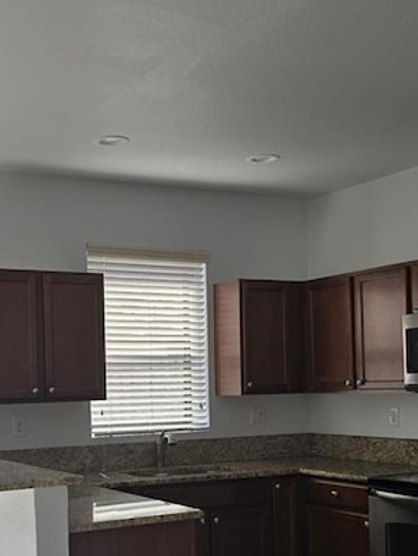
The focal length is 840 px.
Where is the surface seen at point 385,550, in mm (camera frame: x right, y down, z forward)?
(916, 1418, 4330)

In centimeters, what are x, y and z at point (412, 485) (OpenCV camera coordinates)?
(101, 104, 420)

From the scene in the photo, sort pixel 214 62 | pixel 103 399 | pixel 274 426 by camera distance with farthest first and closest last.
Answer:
pixel 274 426
pixel 103 399
pixel 214 62

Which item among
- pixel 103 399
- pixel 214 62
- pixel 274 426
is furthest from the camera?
pixel 274 426

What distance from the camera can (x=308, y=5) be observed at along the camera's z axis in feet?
9.72

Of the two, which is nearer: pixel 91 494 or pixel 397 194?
pixel 91 494

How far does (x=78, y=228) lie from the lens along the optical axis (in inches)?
202

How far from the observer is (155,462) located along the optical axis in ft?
16.9

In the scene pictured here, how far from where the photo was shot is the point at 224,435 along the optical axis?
5.56 meters

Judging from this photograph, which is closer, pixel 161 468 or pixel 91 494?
pixel 91 494

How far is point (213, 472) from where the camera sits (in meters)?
4.79

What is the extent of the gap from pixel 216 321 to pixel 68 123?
199cm

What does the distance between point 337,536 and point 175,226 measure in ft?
7.15

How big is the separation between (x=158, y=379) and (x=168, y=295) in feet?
1.80

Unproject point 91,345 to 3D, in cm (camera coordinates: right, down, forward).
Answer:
(-66, 38, 472)

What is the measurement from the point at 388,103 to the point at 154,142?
1160mm

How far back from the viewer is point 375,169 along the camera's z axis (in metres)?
5.28

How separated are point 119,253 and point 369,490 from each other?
2.05 m

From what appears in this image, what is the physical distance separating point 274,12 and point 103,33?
0.59 m

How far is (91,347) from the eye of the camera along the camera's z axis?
15.5 feet

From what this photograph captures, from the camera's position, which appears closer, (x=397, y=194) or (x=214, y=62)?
(x=214, y=62)

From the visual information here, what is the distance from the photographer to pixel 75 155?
4600 millimetres

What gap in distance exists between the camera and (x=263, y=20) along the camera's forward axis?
3.07 meters
